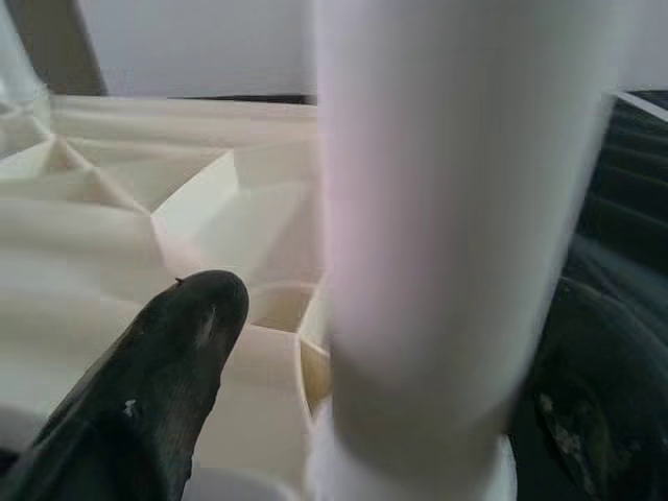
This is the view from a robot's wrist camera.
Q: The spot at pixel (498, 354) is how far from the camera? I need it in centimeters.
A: Approximately 6.6 centimeters.
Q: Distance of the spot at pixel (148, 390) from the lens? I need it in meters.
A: Approximately 0.062 meters.
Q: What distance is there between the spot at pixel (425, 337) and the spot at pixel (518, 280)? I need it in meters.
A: Approximately 0.016 meters.
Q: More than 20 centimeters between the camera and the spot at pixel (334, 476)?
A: No.
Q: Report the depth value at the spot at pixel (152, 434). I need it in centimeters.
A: Approximately 6.1 centimeters.
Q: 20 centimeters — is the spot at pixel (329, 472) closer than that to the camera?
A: Yes.
